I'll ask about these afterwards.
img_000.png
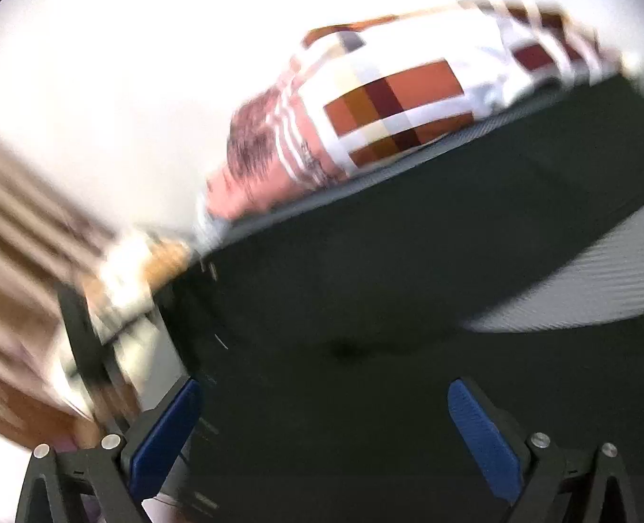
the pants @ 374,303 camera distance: 24.3 centimeters
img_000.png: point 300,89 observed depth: 35.0 centimeters
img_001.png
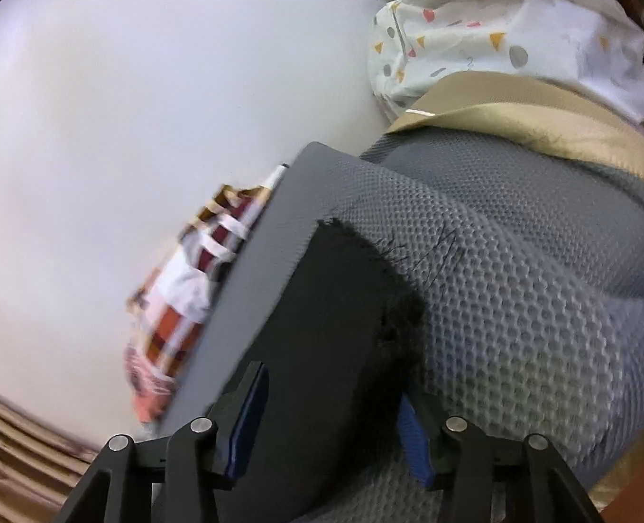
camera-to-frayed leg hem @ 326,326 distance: 17.7 centimeters
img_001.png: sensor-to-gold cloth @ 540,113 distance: 17.4 centimeters
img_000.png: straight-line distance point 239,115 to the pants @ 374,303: 44.7 centimeters
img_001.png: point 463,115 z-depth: 24.3 centimeters
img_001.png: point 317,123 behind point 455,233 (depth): 50.2 centimeters
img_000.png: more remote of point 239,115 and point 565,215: point 239,115
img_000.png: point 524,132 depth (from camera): 24.5 centimeters
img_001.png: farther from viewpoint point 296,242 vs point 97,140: point 97,140
